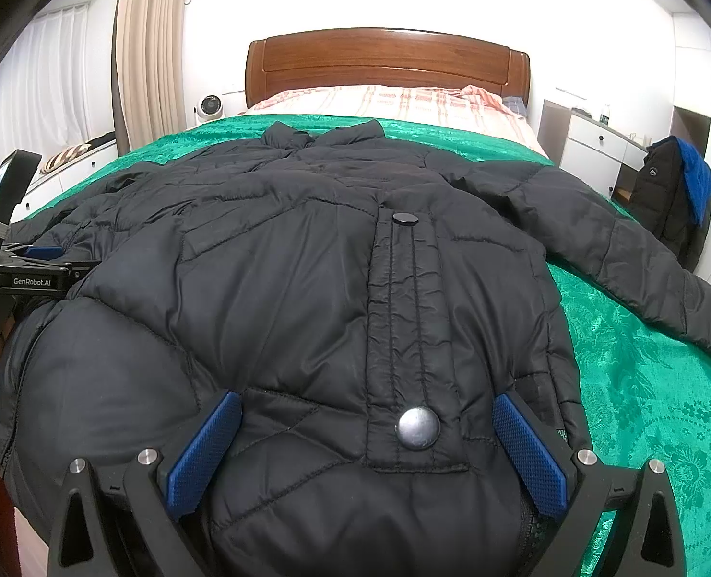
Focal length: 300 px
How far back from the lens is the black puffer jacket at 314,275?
Depth: 11.8 cm.
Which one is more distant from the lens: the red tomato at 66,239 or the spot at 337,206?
This photo doesn't show any red tomato.
